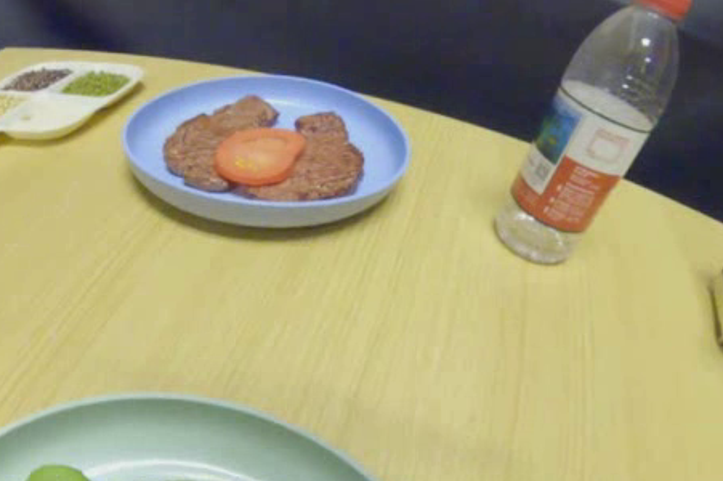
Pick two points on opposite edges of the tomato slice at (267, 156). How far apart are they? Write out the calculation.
Physical span ~ 5.8 cm
Edge pixels: (213, 161), (300, 154)
Apparent span = sqrt((300 - 213)**2 + (161 - 154)**2) = 87 px
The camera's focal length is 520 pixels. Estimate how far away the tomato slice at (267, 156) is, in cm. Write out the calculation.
Distance = focal length * physical span / apparent span = 520 * 5.8 / 87 = 34.7 cm
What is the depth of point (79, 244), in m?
0.28
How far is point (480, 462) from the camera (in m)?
0.22
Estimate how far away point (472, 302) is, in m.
0.30
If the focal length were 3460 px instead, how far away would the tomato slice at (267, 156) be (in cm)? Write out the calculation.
Distance = focal length * physical span / apparent span = 3460 * 5.8 / 87 = 230.7 cm
